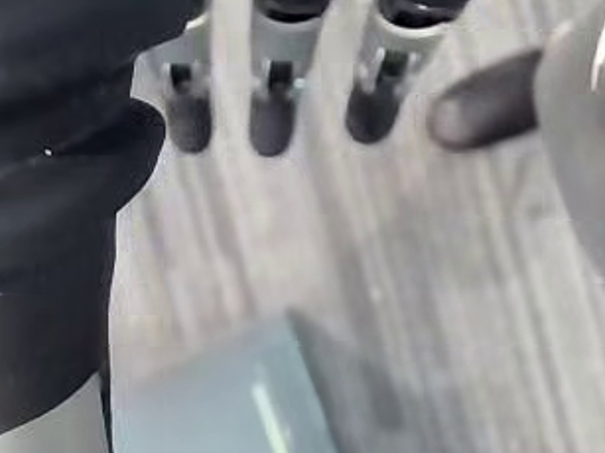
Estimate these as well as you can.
Camera-to-surface at (146, 260) range?

Close to 72.7 centimeters.

What distance separates the surface at (274, 10) from the surface at (146, 24)?

I get 7.2 centimeters.

Report the depth value at the surface at (146, 24).

Looks like 5.8 centimeters.

Is distance camera to the surface at (306, 347) smaller than 40 centimeters? Yes or no?

no

What distance is the surface at (272, 56) from the camera at?

14.6 centimeters from the camera.

Identify the one closer to the camera: the surface at (525, 138) or the surface at (274, 10).

The closer one is the surface at (274, 10).

Say the depth of the surface at (503, 125).

Maybe 55.6 centimeters.

Report the point-to-point distance between the surface at (272, 56) and the surface at (503, 125).

Roughly 45.6 centimeters in a straight line.

